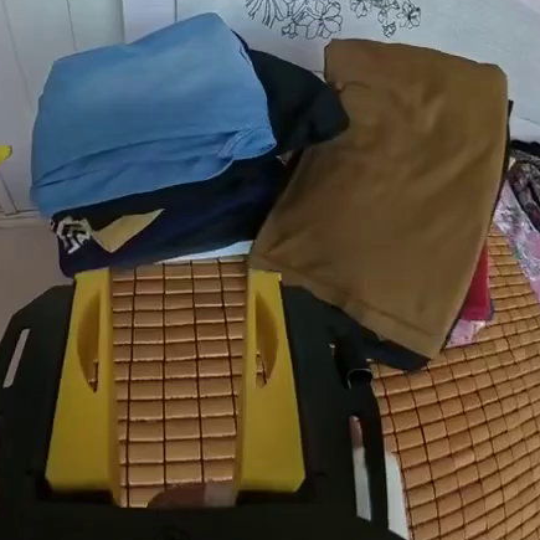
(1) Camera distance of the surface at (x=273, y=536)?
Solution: 46 mm
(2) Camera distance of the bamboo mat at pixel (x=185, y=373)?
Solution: 439 mm
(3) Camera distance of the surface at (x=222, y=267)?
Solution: 546 mm
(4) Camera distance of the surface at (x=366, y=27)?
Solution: 741 mm
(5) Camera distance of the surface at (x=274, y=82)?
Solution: 434 mm
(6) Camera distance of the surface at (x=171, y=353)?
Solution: 450 mm
